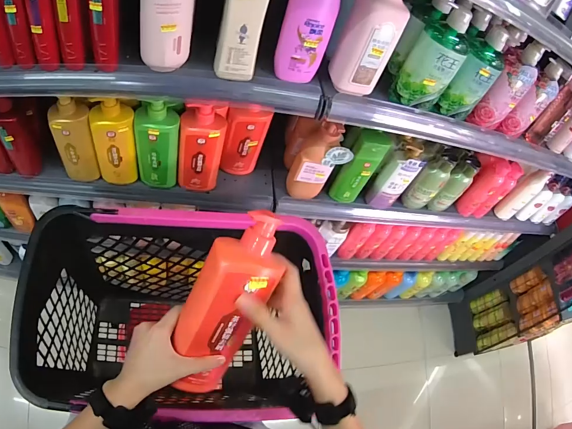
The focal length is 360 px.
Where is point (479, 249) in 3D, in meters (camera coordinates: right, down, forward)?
(0.774, 0.139, 1.279)

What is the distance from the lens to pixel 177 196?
0.833m

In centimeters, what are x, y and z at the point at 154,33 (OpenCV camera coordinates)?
(-17.5, -25.7, 43.6)

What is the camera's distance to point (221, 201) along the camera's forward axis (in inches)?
34.22

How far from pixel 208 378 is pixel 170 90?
46.3 cm

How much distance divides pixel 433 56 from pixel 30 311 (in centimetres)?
81.1

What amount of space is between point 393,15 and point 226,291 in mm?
443

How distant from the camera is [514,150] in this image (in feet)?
2.428

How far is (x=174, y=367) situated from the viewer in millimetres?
377

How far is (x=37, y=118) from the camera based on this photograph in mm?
646

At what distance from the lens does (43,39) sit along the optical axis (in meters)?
0.401

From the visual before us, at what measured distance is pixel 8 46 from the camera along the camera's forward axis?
398 mm

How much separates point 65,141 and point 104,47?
10.18 inches

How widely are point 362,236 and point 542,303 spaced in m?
0.918

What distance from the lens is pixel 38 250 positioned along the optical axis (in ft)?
1.737

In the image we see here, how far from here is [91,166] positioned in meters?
0.691

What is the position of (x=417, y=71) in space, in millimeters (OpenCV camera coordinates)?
(231, -236, 552)

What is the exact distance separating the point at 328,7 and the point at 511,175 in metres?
0.741

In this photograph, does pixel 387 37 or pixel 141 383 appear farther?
pixel 387 37
